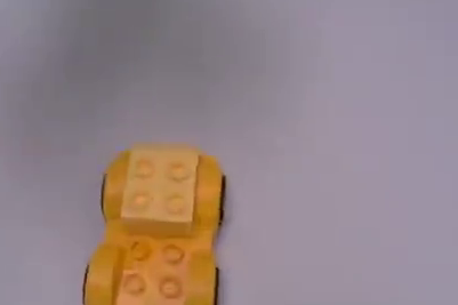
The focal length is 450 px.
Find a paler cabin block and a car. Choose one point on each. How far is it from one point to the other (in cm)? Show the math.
Paler cabin block: pixel (160, 186), depth ≈ 20.2 cm
Car: pixel (153, 273), depth ≈ 20.1 cm
Difference in the image plane ≈ 3.9 cm
Depth difference = 20.2 − 20.1 = 0.1 cm
Straight-line distance = √(difference in the image plane² + depth difference²) = √(3.9² + 0.1²) = 3.9 cm
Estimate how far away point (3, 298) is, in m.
0.225
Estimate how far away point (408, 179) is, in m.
0.246
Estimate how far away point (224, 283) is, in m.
0.225
